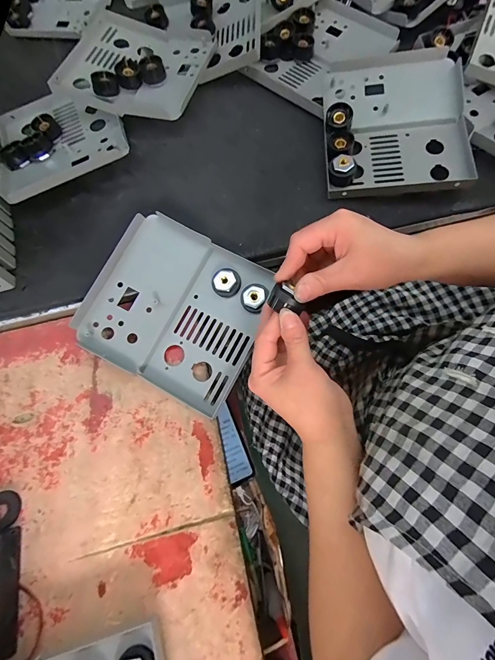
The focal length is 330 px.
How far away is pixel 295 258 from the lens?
10.47 inches

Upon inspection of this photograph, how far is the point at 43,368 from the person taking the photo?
363mm

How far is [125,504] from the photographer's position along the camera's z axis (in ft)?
1.051

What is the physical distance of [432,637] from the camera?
0.153m

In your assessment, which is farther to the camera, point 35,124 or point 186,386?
point 35,124

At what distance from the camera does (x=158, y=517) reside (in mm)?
314

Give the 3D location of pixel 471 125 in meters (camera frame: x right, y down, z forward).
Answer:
(0.262, -0.240, 0.360)

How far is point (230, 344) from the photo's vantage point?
13.57 inches

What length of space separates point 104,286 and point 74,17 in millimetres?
491

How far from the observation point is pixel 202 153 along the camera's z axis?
40.7cm

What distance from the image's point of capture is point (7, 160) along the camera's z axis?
16.56 inches

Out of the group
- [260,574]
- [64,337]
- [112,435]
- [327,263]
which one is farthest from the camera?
[260,574]

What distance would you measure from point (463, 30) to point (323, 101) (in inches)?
8.66

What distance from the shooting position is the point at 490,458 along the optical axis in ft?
0.583

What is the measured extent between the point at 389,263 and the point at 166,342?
0.759ft

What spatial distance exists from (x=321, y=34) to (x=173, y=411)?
1.787ft

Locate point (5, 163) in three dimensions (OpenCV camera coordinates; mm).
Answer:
(-304, -212, 424)

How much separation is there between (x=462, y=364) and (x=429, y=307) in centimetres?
24.5

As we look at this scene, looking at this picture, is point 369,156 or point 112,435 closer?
point 112,435

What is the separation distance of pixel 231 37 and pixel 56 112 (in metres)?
0.262

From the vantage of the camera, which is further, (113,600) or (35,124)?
(35,124)

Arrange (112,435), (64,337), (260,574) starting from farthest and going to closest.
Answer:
(260,574), (64,337), (112,435)

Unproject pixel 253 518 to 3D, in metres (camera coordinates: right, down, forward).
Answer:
(0.015, 0.366, 0.670)
